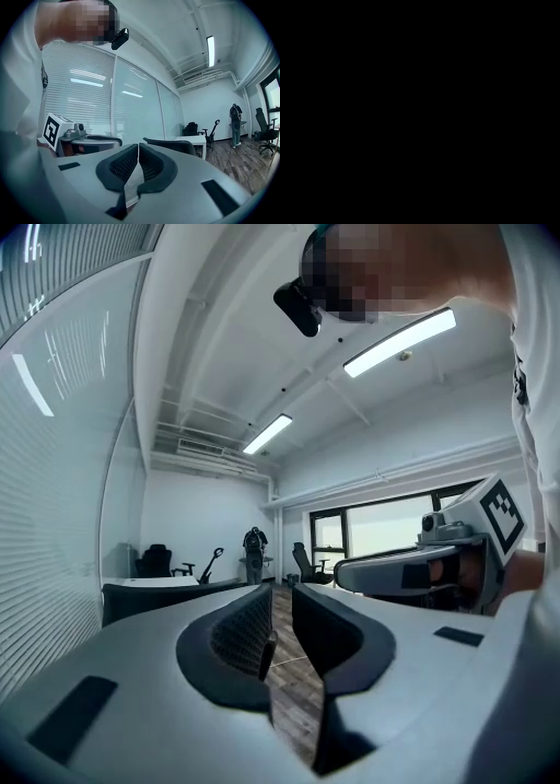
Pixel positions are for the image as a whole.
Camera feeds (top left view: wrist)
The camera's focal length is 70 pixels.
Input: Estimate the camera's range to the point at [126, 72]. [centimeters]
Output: 98.9 centimeters
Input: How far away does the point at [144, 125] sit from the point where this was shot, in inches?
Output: 39.9 inches
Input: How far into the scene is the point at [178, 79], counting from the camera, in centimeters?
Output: 286.7 centimeters
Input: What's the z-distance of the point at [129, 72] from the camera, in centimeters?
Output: 103.6 centimeters
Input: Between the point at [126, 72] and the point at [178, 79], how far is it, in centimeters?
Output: 298.2 centimeters
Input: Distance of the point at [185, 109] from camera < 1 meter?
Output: no
